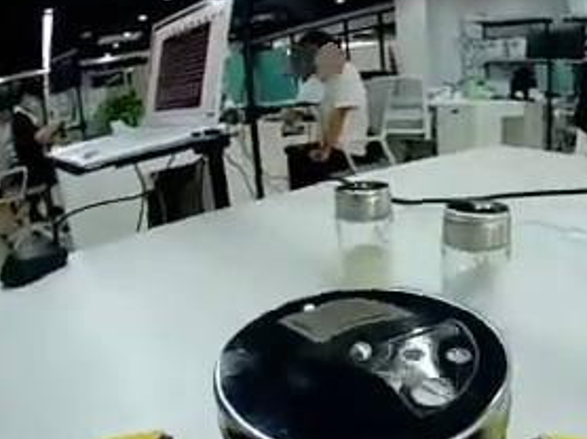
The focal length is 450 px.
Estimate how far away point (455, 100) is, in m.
3.427
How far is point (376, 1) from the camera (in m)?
5.786
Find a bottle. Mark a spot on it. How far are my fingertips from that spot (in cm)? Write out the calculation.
Where the fingertips would meet: pixel (387, 422), depth ≈ 12.8 cm
Bottle: pixel (362, 201), depth ≈ 33.3 cm
Forward = object depth - fingertip depth = 33.3 - 12.8 = 20.5 cm
Right of the fingertips ≈ -0.3 cm
Down from the fingertips ≈ -8.5 cm
Total distance = √(forward² + right² + down²) = √(20.5² + (-0.3)² + (-8.5)²) = 22.2 cm
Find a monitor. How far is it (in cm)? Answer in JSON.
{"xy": [188, 51], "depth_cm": 73.9}
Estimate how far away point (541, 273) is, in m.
0.378
